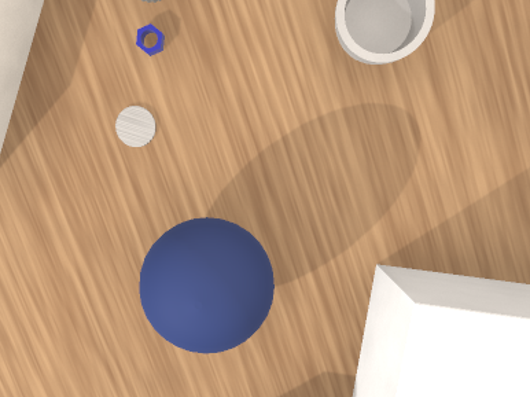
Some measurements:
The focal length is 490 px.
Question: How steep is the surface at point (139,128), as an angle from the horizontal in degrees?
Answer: 0 deg.

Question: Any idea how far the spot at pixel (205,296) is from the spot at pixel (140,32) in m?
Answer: 0.14 m.

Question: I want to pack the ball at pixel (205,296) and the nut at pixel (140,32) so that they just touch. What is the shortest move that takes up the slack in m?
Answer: 0.09 m.

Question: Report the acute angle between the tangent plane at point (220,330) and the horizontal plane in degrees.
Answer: 29 deg.

